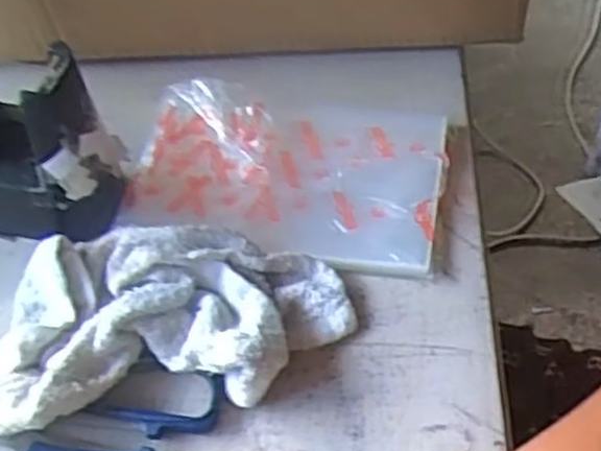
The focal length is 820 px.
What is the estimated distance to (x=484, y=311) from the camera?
0.423 metres

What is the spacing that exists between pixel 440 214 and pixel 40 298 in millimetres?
223

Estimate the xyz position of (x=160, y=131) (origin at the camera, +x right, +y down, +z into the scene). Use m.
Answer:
(-0.085, -0.057, 0.509)

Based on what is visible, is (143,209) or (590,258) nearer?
(143,209)

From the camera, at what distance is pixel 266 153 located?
49.6 cm

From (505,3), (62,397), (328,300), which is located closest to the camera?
(62,397)

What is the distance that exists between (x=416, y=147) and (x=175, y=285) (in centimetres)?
16.3

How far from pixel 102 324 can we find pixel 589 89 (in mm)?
1465

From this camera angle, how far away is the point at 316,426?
392mm

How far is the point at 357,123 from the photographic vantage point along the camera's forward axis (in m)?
0.506

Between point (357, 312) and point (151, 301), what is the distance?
0.105 metres

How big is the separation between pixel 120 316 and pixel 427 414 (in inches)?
6.16

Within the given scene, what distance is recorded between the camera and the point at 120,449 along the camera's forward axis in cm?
39.4

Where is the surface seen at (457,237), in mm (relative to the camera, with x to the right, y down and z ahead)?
(88, 7, 457)

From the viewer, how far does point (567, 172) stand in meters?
1.513

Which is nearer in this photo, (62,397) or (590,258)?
(62,397)

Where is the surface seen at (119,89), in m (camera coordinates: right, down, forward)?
(-0.119, -0.089, 0.553)

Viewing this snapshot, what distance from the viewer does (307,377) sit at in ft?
1.344

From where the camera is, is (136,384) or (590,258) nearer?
(136,384)

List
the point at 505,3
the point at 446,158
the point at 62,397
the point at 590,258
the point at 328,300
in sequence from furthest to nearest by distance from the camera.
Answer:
1. the point at 590,258
2. the point at 505,3
3. the point at 446,158
4. the point at 328,300
5. the point at 62,397

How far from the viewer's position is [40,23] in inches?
20.87

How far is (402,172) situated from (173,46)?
0.608ft

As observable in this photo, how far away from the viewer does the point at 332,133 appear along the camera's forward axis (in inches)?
19.72
